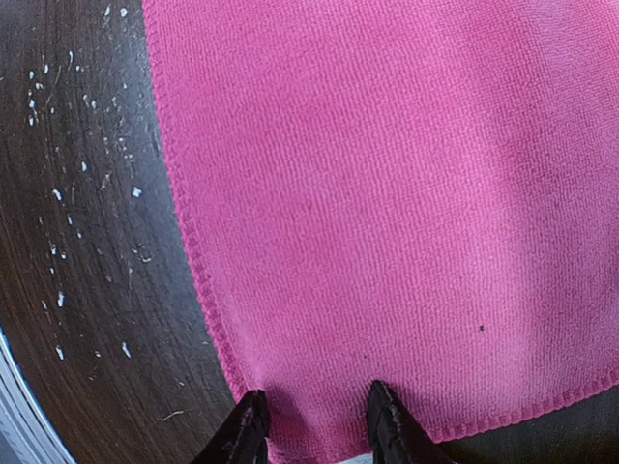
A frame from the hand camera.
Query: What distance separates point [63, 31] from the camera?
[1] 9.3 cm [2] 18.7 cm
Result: 1
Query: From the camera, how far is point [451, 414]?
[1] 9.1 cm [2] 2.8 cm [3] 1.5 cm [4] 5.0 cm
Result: 1
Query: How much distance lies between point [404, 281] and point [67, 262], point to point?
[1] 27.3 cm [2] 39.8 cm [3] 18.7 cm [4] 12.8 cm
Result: 4
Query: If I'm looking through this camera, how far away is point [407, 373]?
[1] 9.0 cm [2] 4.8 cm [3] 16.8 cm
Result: 1
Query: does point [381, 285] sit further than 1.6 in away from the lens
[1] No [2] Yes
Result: 2
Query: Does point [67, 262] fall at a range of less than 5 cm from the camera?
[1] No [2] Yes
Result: 1
